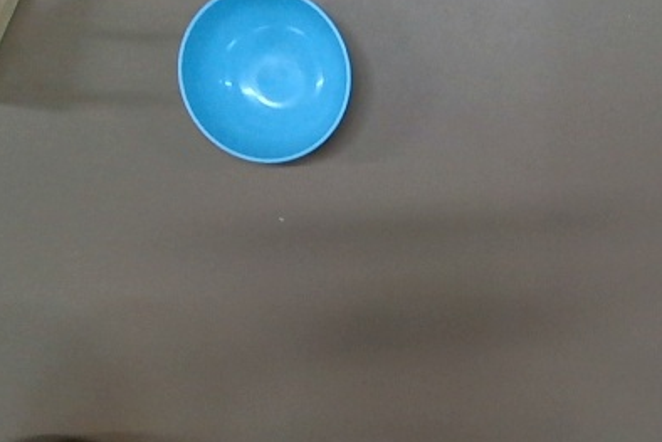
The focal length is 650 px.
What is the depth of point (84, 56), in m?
0.548
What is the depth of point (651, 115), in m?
0.558
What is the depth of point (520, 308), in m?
0.599
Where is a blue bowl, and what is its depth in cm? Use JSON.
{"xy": [264, 78], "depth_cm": 53.7}
